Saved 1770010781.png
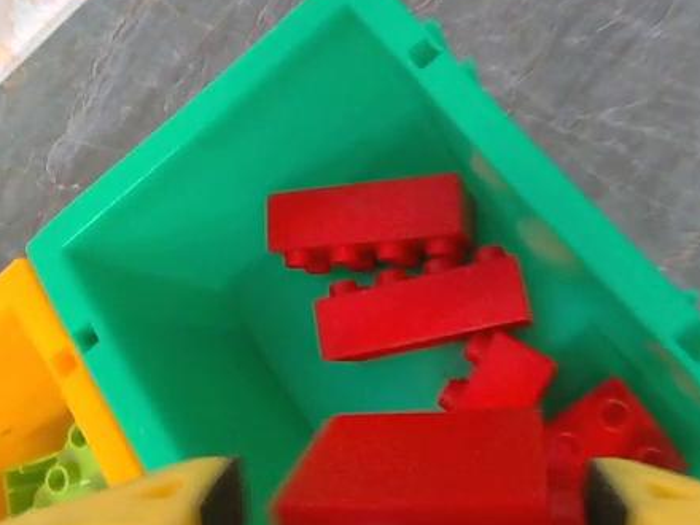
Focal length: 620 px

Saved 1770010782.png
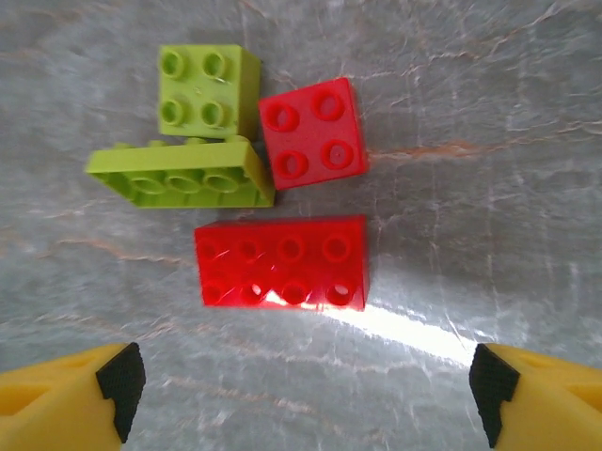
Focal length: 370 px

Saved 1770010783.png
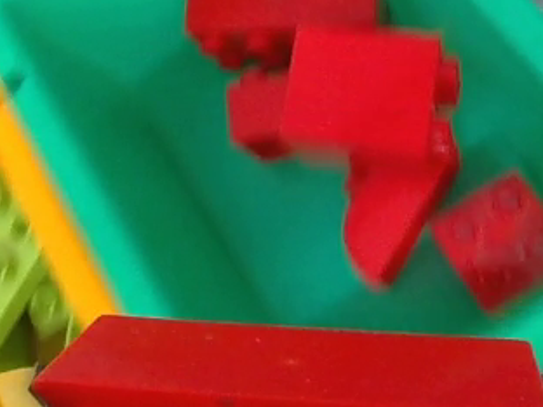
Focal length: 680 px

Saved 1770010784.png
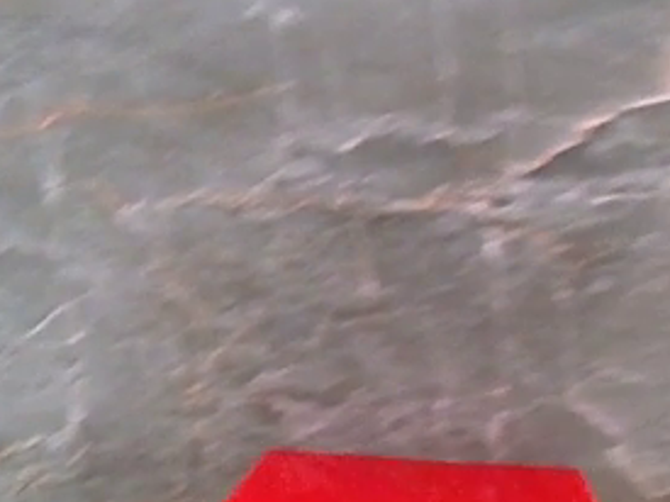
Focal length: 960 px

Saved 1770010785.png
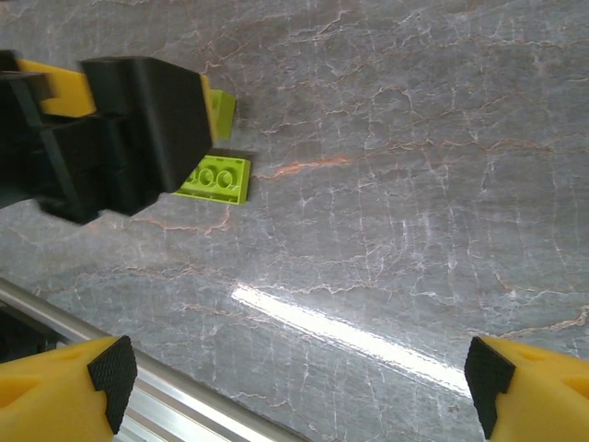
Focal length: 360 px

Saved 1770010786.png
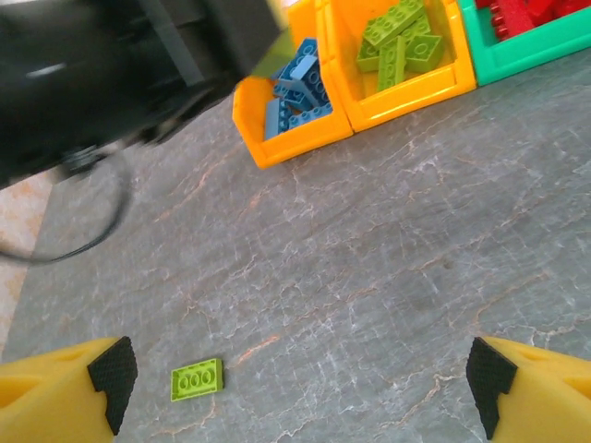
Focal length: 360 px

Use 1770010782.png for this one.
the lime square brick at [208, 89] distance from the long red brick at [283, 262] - 6.7cm.
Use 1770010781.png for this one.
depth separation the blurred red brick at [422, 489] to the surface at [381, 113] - 10.7cm.
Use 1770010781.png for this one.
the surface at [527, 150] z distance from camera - 13.5cm.
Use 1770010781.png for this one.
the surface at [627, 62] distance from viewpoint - 20.7cm.
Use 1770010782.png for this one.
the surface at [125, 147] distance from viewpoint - 15.0cm.
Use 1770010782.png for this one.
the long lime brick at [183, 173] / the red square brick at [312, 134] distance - 4.8cm.
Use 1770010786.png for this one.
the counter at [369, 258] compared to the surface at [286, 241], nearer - The counter at [369, 258].
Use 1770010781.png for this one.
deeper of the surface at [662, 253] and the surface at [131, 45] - The surface at [131, 45].
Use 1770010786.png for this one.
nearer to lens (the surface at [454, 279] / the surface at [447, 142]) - The surface at [454, 279].
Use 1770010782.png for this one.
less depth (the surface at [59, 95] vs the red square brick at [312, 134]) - The red square brick at [312, 134].
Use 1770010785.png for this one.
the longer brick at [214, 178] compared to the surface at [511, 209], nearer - The surface at [511, 209].
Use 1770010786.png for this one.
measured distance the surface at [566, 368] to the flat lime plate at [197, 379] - 38.0cm.
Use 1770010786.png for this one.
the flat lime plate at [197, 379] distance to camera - 38.4cm.
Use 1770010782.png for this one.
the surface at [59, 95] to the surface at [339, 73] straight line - 13.0cm.
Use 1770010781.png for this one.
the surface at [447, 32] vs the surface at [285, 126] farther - The surface at [447, 32].
